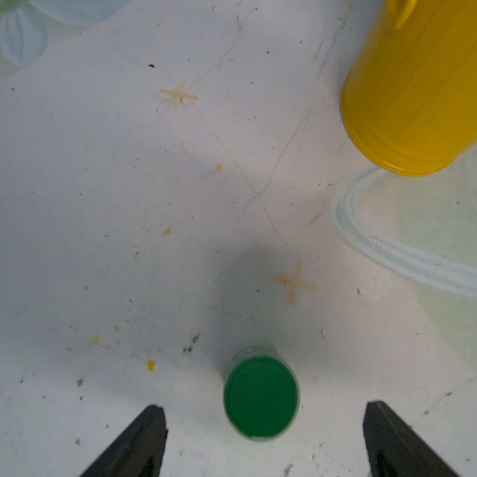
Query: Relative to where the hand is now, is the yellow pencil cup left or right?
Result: Right.
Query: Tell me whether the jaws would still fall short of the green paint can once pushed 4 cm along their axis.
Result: No.
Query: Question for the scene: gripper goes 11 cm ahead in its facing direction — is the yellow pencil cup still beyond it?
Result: No.
